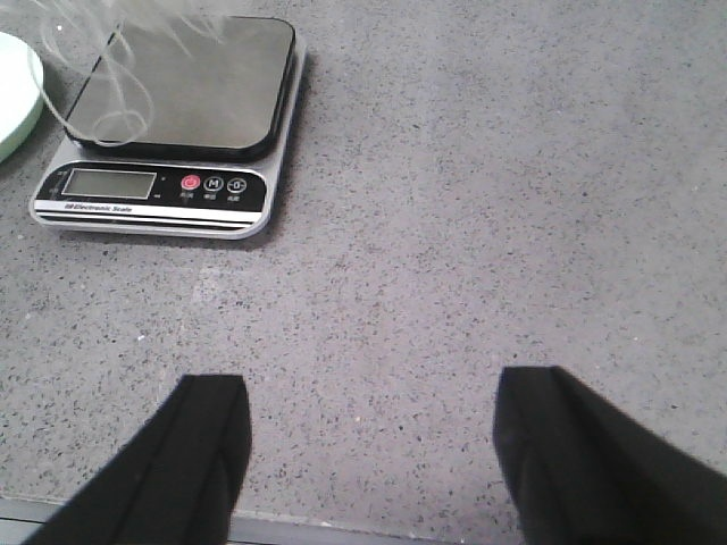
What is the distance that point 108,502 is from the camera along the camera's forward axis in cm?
7.2

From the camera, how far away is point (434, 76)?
1.470 ft

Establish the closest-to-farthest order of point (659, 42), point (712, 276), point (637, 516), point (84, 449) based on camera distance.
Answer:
point (637, 516)
point (84, 449)
point (712, 276)
point (659, 42)

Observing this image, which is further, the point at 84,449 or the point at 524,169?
the point at 524,169

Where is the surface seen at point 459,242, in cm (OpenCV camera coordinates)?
(6.3, -1.1, 35.2)

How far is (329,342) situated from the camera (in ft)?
1.024

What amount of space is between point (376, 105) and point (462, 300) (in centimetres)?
18.0

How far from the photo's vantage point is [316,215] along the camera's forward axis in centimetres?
36.5

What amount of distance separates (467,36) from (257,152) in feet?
0.761

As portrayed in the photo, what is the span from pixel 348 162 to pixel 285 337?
14.1 cm

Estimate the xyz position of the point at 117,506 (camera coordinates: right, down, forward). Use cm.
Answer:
(-3.1, 3.1, 7.1)

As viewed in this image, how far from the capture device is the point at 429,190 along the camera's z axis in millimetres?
378

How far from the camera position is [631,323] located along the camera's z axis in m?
0.319

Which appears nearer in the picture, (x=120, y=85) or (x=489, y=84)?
(x=120, y=85)

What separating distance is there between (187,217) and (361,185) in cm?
11.6

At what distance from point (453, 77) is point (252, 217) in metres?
0.214

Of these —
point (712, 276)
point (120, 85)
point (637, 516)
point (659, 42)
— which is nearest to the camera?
point (637, 516)

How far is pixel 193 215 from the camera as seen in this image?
1.111 ft

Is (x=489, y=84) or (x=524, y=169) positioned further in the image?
(x=489, y=84)

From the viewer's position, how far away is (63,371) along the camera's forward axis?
0.997ft

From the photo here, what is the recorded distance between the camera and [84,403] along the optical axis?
293 mm

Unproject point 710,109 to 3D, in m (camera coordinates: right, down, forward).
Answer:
(0.262, -0.112, 0.422)

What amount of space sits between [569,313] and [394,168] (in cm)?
15.1
